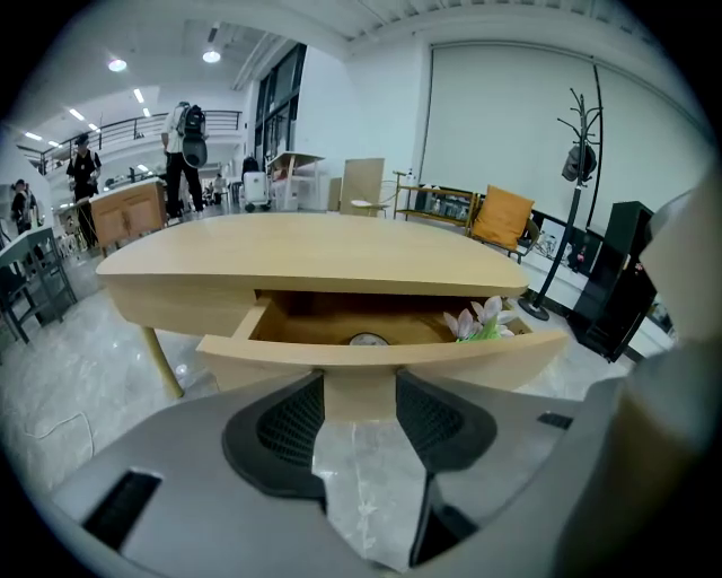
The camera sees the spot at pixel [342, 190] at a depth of 2.14 m.
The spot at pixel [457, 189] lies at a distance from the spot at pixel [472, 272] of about 1.82 m.
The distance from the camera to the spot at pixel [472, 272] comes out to 0.20 m.
